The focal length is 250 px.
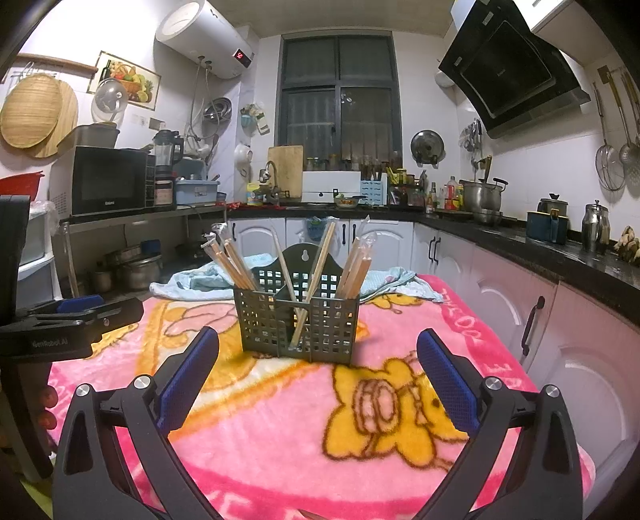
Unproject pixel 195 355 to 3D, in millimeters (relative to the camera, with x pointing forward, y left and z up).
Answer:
(88, 51, -38)

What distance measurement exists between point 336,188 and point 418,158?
767 mm

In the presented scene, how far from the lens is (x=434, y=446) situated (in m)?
0.180

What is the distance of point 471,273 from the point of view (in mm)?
675

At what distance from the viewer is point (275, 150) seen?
6.554 feet

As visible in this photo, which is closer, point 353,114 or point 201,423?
point 201,423

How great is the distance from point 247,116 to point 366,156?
3.671ft

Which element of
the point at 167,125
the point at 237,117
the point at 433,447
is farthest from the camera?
the point at 237,117

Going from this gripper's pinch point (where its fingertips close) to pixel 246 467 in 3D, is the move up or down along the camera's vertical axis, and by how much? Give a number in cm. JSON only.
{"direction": "down", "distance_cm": 15.6}

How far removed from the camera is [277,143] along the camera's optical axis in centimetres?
206.2

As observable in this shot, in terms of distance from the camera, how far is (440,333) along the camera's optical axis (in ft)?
1.315

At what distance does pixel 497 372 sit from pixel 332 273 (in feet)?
1.022

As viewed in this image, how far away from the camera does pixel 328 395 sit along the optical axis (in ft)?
0.904

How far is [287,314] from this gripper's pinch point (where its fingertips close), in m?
0.216

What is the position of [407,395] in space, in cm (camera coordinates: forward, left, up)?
(26.5, -11.5, -16.9)

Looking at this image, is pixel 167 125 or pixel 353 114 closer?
pixel 167 125

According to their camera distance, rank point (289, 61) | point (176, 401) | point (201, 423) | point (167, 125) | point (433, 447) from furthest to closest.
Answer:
1. point (289, 61)
2. point (167, 125)
3. point (201, 423)
4. point (433, 447)
5. point (176, 401)

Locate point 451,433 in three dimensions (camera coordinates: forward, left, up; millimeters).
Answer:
(192, -148, -187)

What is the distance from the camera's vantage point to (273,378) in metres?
0.303

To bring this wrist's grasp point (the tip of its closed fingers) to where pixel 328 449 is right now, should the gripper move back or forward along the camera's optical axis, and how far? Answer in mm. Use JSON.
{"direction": "forward", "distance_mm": 64}

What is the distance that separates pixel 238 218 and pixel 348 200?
0.817 metres

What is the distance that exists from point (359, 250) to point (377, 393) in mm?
182

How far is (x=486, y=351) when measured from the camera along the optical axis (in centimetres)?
32.4

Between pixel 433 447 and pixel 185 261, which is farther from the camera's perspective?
pixel 185 261

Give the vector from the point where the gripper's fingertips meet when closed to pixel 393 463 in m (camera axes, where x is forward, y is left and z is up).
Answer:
(0.040, -0.072, -0.156)

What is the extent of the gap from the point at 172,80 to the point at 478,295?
7.078 ft

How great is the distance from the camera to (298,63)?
1.939 m
